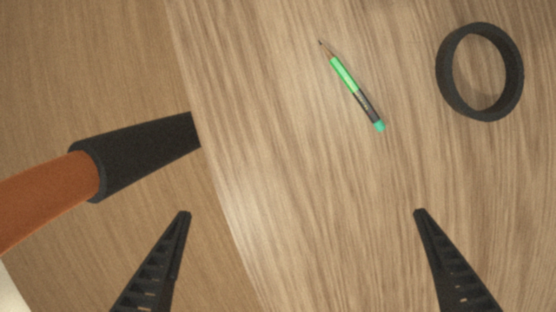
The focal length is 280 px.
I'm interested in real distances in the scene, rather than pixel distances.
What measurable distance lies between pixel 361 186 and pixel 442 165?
0.086 metres

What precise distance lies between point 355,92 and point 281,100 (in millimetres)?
70

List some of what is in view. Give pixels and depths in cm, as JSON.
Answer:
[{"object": "pencil", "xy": [354, 88], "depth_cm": 23.8}]

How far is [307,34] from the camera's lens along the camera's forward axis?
241mm

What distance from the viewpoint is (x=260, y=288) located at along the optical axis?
0.326 meters

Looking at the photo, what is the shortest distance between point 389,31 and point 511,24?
5.53 inches

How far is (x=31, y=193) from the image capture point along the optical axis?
0.676 feet

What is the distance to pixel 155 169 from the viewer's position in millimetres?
438

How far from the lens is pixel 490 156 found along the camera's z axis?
233mm

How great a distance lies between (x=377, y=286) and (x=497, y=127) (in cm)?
22.3

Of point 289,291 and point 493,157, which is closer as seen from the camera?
point 493,157

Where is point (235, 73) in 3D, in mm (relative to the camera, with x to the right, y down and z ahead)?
(-41, -81, 264)

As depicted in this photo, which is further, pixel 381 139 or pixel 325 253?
pixel 325 253

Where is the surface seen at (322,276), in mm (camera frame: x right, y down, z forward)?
(52, 141, 304)

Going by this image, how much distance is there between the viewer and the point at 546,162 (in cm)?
21.7

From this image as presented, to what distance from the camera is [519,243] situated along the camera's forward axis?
0.805 ft

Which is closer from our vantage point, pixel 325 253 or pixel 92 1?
pixel 325 253

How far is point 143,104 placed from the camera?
122.8cm
